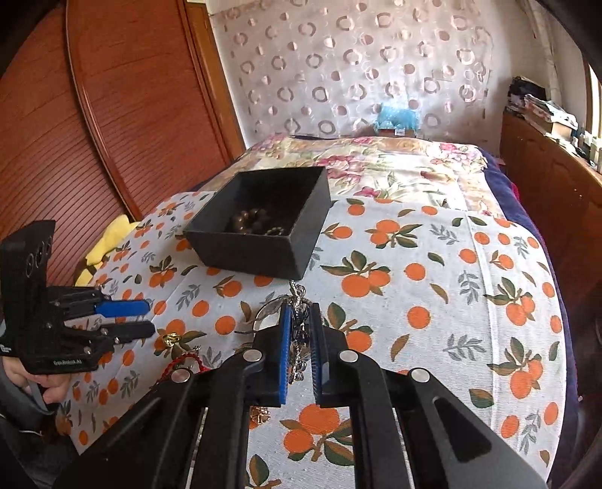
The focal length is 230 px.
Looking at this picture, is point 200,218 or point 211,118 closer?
point 200,218

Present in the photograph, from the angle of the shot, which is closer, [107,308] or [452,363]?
[452,363]

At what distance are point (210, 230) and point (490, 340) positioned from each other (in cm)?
30.9

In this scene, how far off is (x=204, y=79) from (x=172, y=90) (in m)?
0.244

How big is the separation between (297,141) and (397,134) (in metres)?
0.793

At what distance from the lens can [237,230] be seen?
277 mm

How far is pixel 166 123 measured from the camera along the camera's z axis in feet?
2.786

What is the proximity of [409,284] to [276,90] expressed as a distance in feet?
7.091

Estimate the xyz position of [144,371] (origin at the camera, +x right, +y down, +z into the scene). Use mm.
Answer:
(-158, 119, 174)

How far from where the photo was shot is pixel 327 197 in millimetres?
276

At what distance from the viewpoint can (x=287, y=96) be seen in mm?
1727

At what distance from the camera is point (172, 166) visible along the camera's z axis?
0.953 meters

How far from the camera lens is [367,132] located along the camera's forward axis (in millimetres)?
1761

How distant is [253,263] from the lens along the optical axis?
0.732 feet

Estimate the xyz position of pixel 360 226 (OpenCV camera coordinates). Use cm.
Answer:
(6.9, -3.1, 25.8)

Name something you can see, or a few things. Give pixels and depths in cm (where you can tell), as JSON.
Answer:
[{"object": "dark metal chain necklace", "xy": [298, 331]}, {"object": "black open box", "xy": [260, 225], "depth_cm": 28.2}]

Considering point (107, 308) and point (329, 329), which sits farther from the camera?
point (107, 308)

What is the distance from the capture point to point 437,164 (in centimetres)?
90.2
